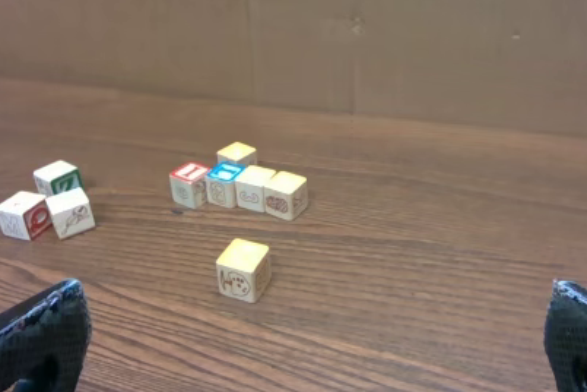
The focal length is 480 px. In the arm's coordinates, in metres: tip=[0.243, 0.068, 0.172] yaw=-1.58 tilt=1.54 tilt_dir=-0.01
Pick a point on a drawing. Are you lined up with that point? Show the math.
Drawing: pixel (278, 202)
Spot straight below the gripper: below the picture
Gap right in the picture: about -0.037 m
Gap up in the picture: about 0.289 m
Picture right, in the arm's axes = (cos(yaw), sin(yaw)) = (cos(-1.58), sin(-1.58)) = (-0.009, -1.000)
Picture up, in the arm's axes = (-sin(yaw), cos(yaw)) = (1.000, -0.009)
Move = gap right * picture right + gap up * picture up = -0.037 * (-0.009, -1.000) + 0.289 * (1.000, -0.009) = (0.289, 0.034) m
Target = tip + move = (0.243, 0.068) + (0.289, 0.034) = (0.532, 0.102) m
Length of the move = sqrt(0.289^2 + 0.034^2) = 0.291 m
Lined up (within 0.02 m)? 0.291 >= 0.02, so no
